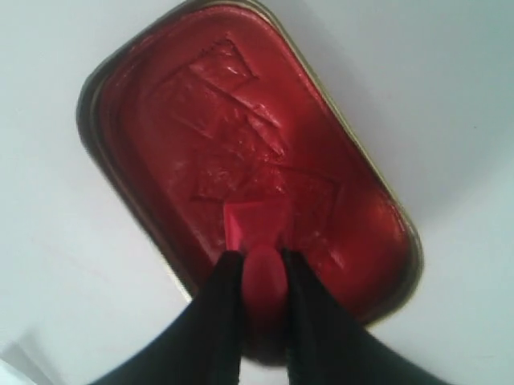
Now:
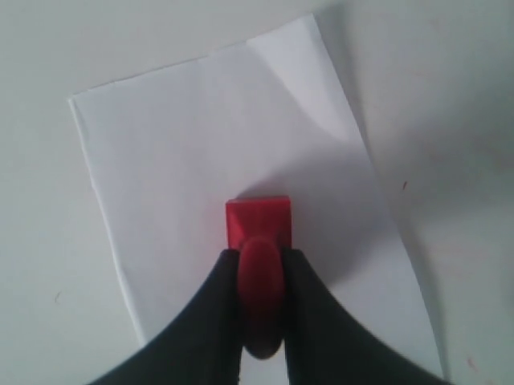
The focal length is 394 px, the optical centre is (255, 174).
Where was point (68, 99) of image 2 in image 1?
out of view
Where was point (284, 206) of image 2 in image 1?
moved
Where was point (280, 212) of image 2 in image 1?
moved
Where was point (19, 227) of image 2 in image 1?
out of view
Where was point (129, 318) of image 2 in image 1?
out of view
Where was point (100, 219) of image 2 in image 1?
out of view
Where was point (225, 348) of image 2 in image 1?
on the gripper
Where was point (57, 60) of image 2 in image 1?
out of view
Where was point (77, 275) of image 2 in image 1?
out of view
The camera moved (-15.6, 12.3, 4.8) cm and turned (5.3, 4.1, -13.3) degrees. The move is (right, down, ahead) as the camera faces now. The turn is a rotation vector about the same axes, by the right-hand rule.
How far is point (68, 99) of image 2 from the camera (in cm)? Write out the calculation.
In image 1: out of view, so can't triangulate
Estimated depth ≈ 13.3 cm
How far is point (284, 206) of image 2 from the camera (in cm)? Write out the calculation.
In image 1: it moved, so can't triangulate
Estimated depth ≈ 11.7 cm
